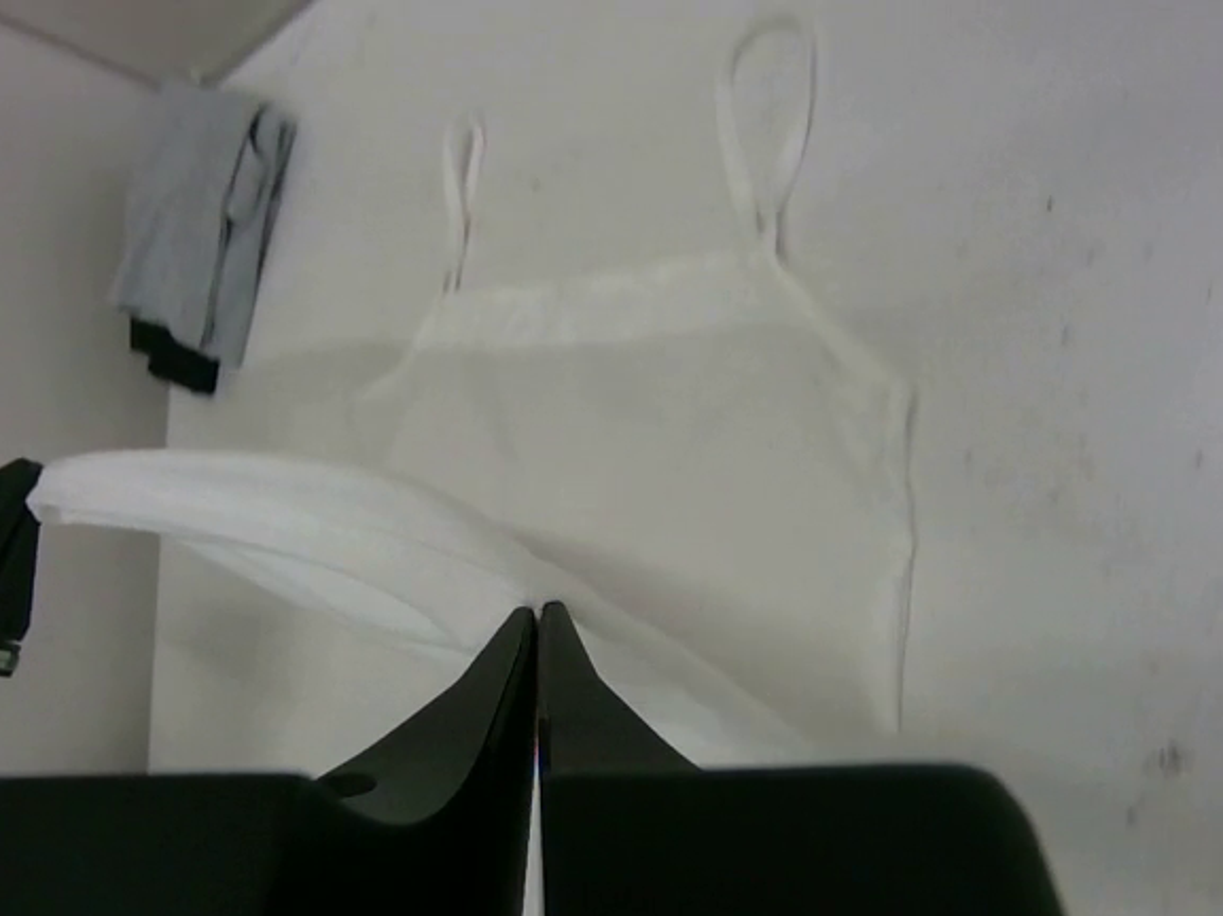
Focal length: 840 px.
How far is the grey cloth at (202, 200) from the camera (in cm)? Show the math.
Real size ≈ 18.2 cm
Endpoints: (172, 336), (227, 92)
Size in the image = sqrt((227 - 172)^2 + (336 - 92)^2) = 250 px
Depth = focal length * real size / size in the image = 840 * 18.2 / 250 = 61.2 cm
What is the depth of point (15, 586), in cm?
37.0
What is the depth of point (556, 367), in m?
0.39
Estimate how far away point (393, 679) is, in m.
0.46
